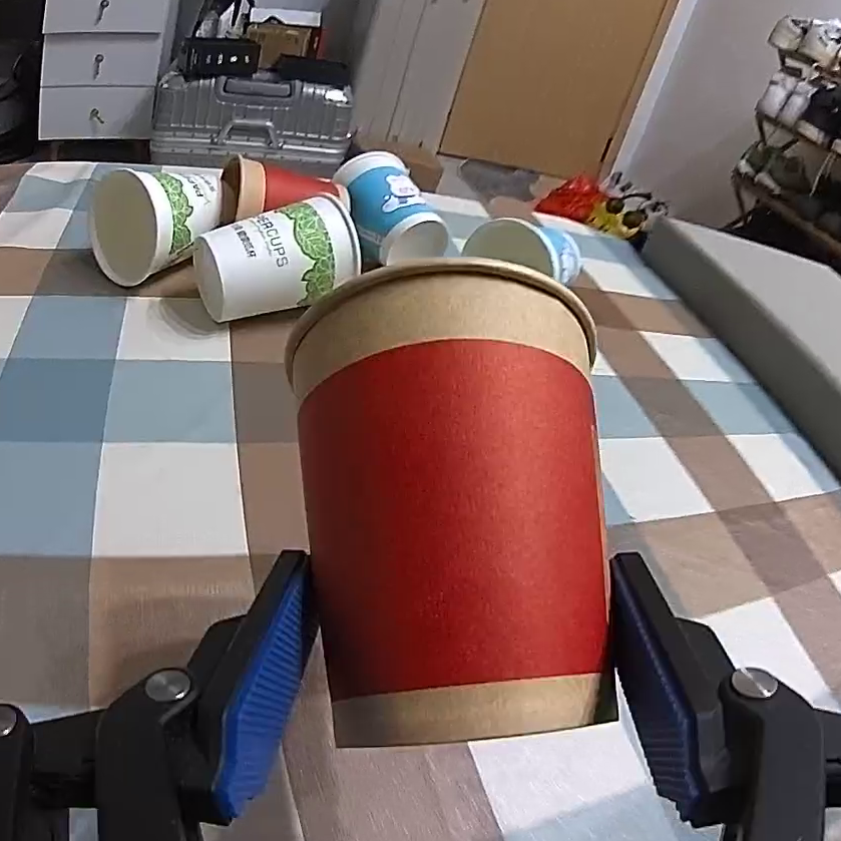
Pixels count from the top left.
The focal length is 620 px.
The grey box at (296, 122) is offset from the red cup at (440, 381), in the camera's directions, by 15 inches to the left, 26 inches up and 46 inches forward.
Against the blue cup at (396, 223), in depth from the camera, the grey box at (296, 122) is farther.
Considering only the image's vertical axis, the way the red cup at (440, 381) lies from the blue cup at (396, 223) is down.
